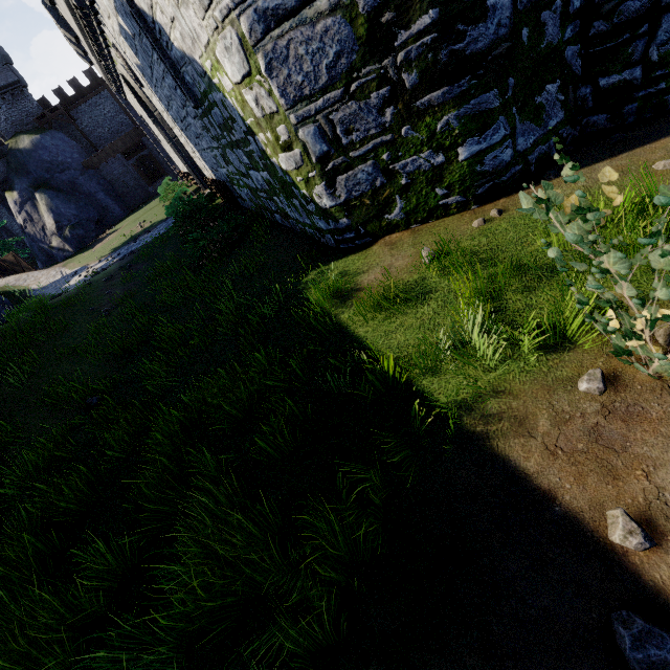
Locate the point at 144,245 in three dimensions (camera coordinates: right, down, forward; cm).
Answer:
(-1016, -478, 1791)

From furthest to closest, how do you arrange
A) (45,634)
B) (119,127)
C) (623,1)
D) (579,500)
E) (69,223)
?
(119,127)
(69,223)
(623,1)
(45,634)
(579,500)

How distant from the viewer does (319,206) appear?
20.5 ft

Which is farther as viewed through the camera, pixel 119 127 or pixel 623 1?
pixel 119 127

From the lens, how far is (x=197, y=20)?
16.4 ft

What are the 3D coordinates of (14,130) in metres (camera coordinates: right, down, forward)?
(-32.42, -20.68, 33.84)

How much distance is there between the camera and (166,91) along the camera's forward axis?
427 inches

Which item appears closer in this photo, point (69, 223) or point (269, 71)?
point (269, 71)

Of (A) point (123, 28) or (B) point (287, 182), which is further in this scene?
(A) point (123, 28)

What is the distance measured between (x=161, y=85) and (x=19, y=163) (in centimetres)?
3490

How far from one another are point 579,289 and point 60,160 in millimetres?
45756

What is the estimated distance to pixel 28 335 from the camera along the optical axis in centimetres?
965

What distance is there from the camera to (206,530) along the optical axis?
3.17 metres

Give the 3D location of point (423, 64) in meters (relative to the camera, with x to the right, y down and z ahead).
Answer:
(1.14, -3.48, 4.31)

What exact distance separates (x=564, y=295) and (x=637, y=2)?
442cm

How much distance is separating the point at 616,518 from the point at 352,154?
17.6ft

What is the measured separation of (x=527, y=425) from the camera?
2816 millimetres

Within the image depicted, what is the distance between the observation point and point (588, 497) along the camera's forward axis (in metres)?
2.31

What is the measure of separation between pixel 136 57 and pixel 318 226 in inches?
413

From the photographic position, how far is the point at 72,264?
27.7 m

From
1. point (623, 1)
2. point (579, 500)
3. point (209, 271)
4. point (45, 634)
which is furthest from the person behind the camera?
point (209, 271)

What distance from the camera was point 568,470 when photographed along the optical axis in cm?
247

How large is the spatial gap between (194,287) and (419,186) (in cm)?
669
